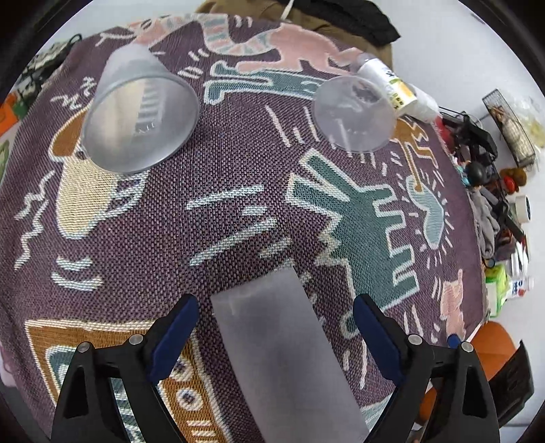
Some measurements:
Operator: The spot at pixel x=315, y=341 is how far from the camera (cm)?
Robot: 14 cm
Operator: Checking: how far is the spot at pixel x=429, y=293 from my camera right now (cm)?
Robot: 21 cm
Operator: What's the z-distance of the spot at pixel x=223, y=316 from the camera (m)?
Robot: 0.14 m
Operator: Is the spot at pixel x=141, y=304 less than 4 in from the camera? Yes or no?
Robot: no
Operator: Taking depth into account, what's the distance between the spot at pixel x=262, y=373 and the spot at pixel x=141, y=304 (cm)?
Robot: 10 cm
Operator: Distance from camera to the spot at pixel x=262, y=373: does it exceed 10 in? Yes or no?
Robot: no
